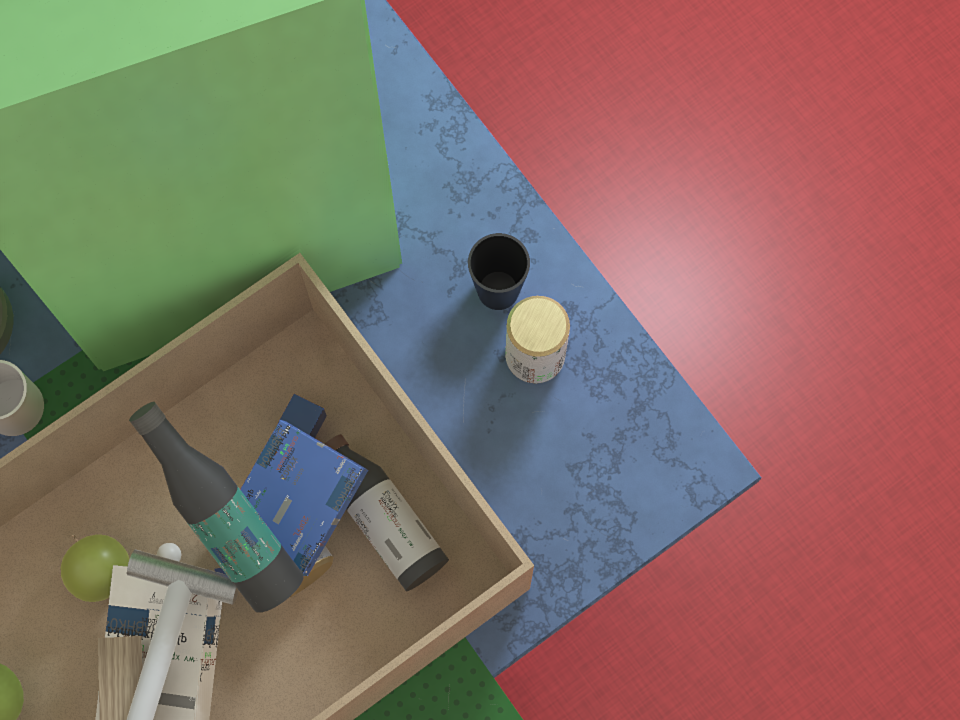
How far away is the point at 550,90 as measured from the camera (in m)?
2.72

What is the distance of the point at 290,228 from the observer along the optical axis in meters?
1.78

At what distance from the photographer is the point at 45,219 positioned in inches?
61.07

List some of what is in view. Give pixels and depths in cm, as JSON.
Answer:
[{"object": "box", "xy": [301, 491], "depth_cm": 184.2}, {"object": "cup", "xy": [498, 269], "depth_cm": 200.9}]

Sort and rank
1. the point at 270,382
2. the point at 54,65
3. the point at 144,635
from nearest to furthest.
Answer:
the point at 54,65 < the point at 144,635 < the point at 270,382

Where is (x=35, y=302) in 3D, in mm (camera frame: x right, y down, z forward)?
(-496, -64, 2012)

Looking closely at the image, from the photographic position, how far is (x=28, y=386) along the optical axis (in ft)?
6.28

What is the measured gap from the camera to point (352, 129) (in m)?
1.61

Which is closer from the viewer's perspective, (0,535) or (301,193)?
(301,193)

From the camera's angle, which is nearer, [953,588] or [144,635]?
[144,635]

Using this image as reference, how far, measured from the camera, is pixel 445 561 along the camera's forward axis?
1.90 metres

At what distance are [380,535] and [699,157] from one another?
3.401ft

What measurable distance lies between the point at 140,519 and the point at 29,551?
0.12 m

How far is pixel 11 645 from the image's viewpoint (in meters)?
1.91

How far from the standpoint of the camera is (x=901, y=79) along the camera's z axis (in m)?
2.73

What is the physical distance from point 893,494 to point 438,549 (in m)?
0.92

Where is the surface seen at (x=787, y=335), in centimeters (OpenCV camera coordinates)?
(44.7, -3.6, 262.4)

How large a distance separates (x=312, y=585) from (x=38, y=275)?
0.47 meters
